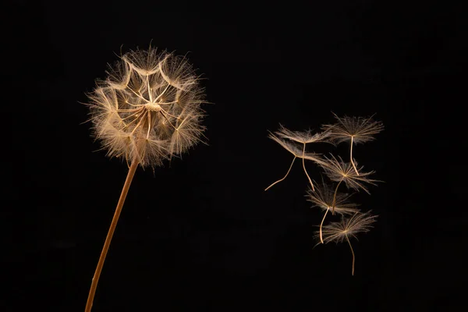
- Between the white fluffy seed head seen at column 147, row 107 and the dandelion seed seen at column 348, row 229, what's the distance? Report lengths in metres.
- Around 0.115 metres.
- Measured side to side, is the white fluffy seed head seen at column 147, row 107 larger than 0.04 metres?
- Yes.
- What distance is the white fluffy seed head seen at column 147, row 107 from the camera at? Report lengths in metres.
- Around 0.307 metres.
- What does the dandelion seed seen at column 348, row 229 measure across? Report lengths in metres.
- Around 0.032 metres.
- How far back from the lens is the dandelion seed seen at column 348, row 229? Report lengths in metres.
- Around 0.329 metres.
